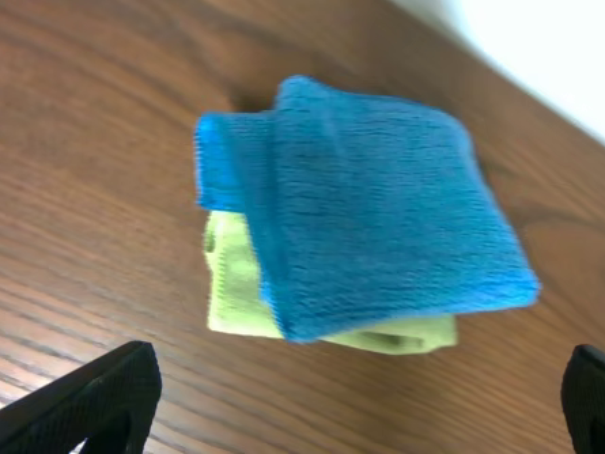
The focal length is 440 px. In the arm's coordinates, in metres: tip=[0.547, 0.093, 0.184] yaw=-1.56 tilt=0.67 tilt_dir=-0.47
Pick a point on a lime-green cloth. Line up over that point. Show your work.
Lime-green cloth: pixel (239, 316)
Where the gripper would land: (273, 316)
Error right in the image ~ -0.009 m
Error up in the image ~ -0.004 m
Image right, in the arm's axes = (cos(yaw), sin(yaw)) = (cos(-1.56), sin(-1.56)) = (0.011, -1.000)
Image up, in the arm's axes = (-sin(yaw), cos(yaw)) = (1.000, 0.011)
Move = error right * image right + error up * image up = -0.009 * (0.011, -1.000) + (-0.004) * (1.000, 0.011) = (-0.004, 0.009) m
Target = tip + move = (0.547, 0.093) + (-0.004, 0.009) = (0.543, 0.102) m
Distance to move = sqrt((-0.004)**2 + 0.009**2) = 0.010 m
Lined up before moving (within 0.02 m)? 0.010 < 0.02, so yes
